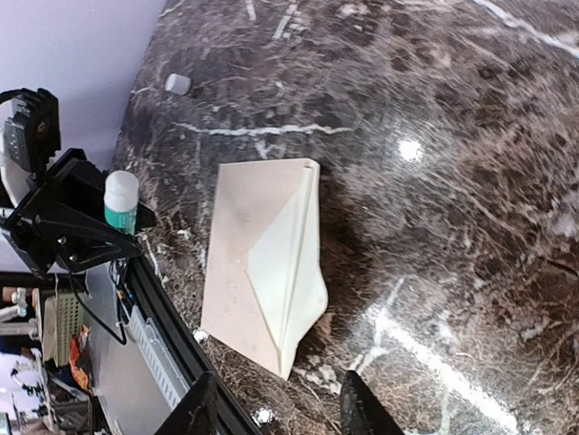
- the spot at pixel (200, 57) depth: 14.2 inches
- range to the spot at pixel (529, 200): 4.9 inches
- farther from camera (the spot at pixel (295, 278) vs the spot at pixel (518, 277)): The spot at pixel (295, 278)
- the spot at pixel (191, 408) depth (from camera): 2.7 inches
- the spot at pixel (240, 203) observed depth: 10.7 inches
- the spot at pixel (187, 382) distance from lens: 12.6 inches
